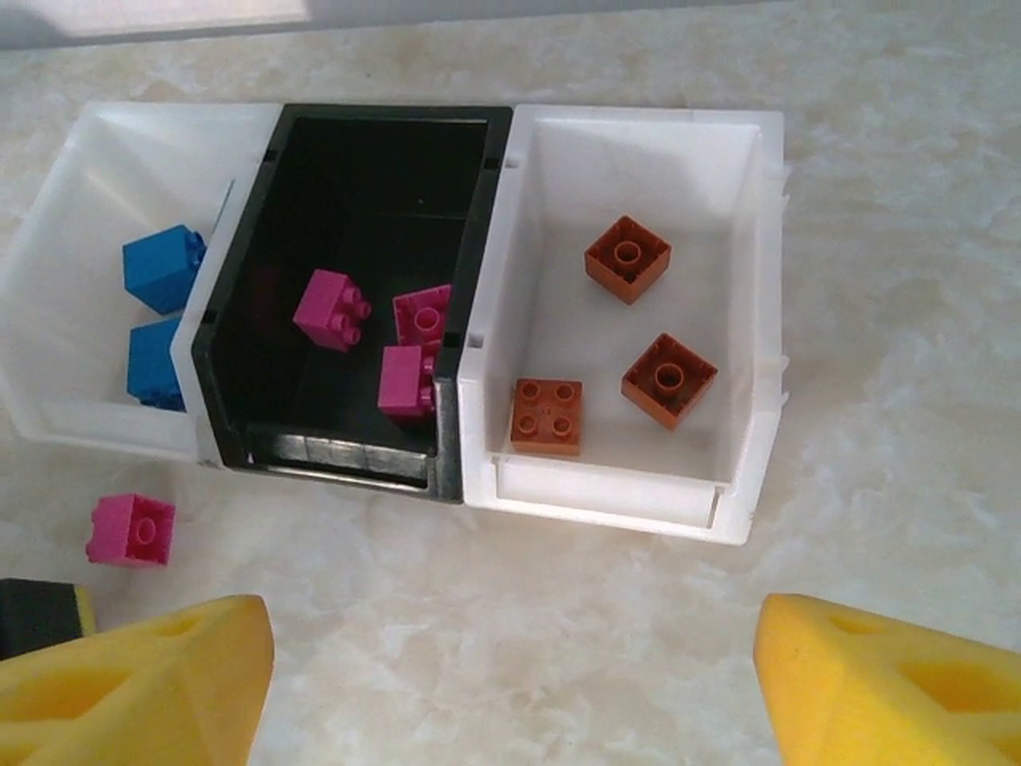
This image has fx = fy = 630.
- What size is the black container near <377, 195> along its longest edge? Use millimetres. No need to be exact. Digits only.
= 181
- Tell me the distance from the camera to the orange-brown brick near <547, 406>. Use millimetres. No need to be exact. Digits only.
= 294
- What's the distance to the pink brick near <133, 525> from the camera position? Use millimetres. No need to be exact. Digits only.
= 302
